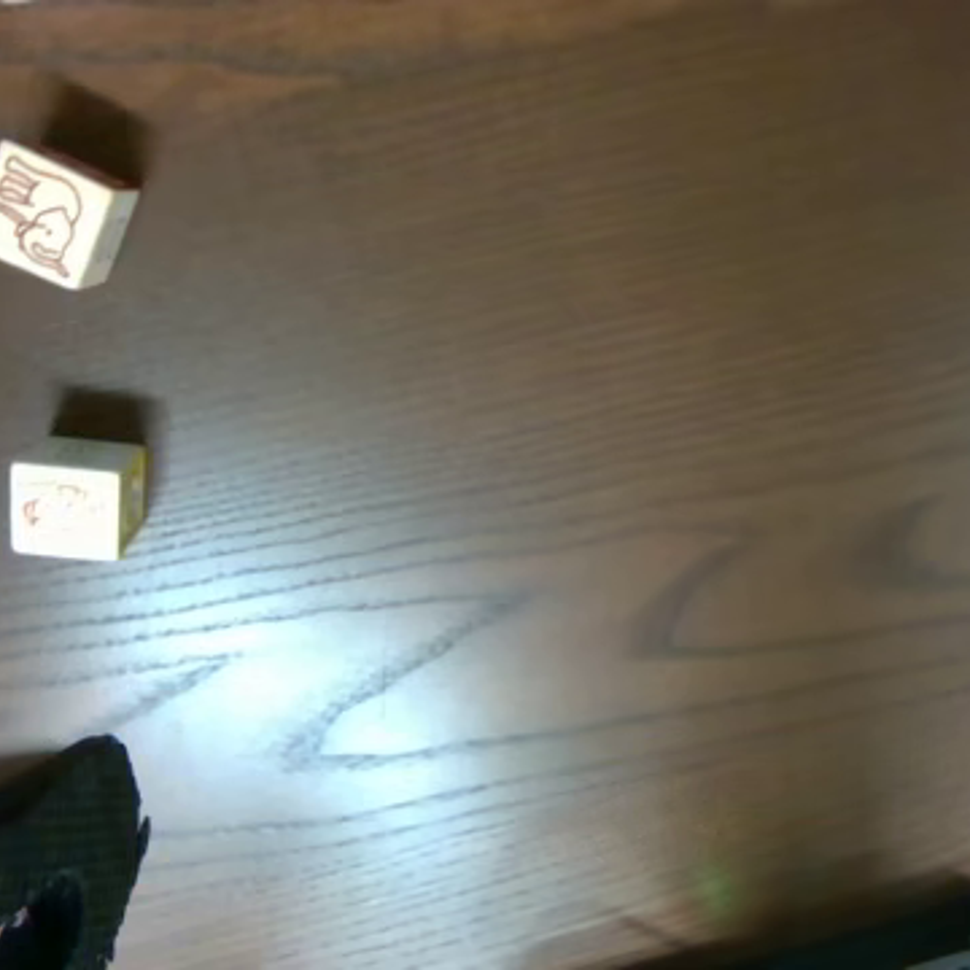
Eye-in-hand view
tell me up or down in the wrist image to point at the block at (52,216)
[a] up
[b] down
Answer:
[a]
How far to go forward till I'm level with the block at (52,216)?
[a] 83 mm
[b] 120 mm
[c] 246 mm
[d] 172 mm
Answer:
[d]
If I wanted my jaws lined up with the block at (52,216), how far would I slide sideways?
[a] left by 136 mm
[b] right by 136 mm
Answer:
[a]
